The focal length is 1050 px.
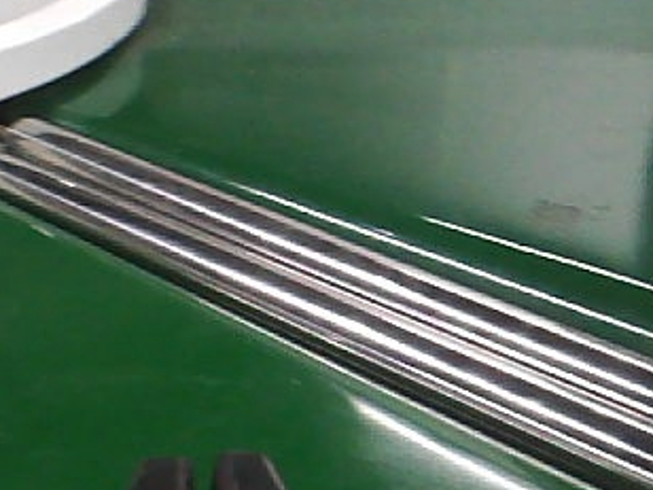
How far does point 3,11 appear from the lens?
101.4 cm

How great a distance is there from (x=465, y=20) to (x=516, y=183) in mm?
272

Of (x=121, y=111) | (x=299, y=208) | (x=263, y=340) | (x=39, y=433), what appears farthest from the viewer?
(x=121, y=111)

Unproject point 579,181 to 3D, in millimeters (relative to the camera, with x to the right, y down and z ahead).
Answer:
(138, -35, 602)

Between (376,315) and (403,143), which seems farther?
(403,143)

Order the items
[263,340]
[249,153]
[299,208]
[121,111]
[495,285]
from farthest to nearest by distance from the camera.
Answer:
[121,111]
[249,153]
[299,208]
[495,285]
[263,340]

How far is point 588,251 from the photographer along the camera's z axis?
0.536 meters

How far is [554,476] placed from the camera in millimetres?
394

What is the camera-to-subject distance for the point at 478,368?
44.9cm

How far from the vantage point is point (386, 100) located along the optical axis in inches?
27.28

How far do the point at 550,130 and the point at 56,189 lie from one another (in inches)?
11.76

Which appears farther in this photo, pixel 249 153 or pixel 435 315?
pixel 249 153

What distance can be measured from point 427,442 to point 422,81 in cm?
37.0

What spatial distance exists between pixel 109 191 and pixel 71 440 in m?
0.208

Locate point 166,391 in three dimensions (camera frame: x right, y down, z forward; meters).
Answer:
(-0.065, 0.060, 0.422)

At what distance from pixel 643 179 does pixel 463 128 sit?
111 mm

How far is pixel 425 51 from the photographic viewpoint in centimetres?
77.1

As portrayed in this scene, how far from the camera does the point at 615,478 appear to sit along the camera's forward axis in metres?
0.397

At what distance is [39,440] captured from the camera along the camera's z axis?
0.394m

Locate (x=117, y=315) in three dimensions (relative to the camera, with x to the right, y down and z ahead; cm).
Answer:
(-9.4, 3.2, 46.8)

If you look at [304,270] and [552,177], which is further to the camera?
[552,177]

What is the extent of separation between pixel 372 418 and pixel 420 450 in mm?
24

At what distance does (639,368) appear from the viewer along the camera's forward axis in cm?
45.4
